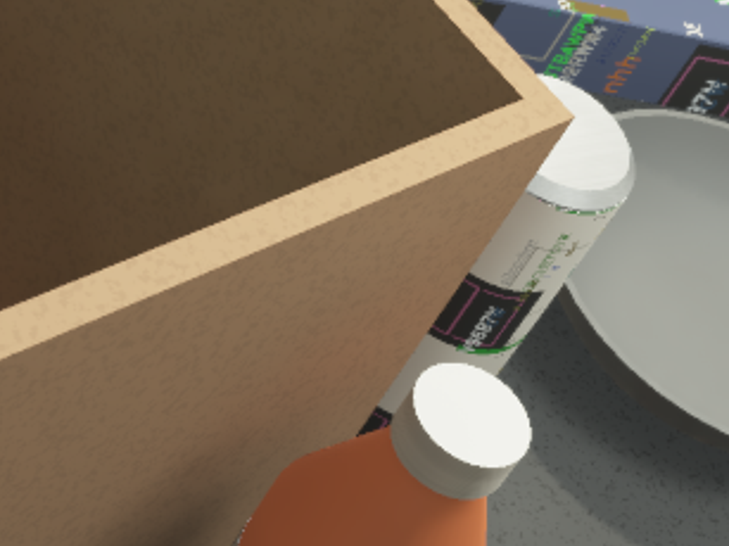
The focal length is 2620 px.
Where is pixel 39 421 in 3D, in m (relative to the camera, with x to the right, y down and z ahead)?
(-0.067, 0.031, 0.541)

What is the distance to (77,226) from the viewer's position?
0.750m

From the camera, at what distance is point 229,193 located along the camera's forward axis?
70.2cm

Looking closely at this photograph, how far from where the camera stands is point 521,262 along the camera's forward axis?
2.505 feet

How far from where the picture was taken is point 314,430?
0.681 metres

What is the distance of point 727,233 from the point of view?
97.1cm

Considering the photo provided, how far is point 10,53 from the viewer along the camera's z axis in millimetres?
747

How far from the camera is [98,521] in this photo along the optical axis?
61.8 centimetres

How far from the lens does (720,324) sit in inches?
37.19

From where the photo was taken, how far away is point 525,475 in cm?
85.9
